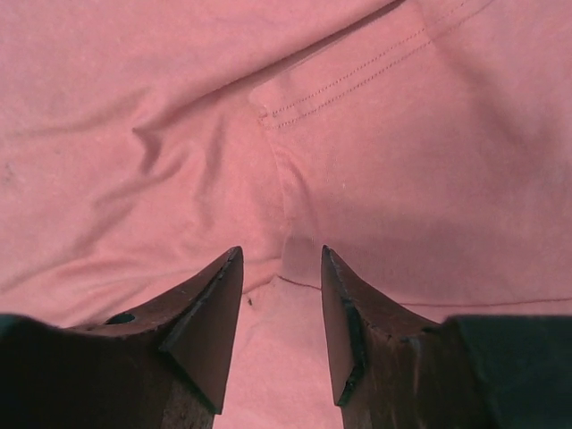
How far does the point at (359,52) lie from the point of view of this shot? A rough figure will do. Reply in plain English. That's 7 inches.
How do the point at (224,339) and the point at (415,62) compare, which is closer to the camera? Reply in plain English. The point at (224,339) is nearer.
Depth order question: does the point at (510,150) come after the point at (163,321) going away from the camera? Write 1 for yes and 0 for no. 1
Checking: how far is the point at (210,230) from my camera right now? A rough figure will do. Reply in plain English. I'd estimate 8 inches.
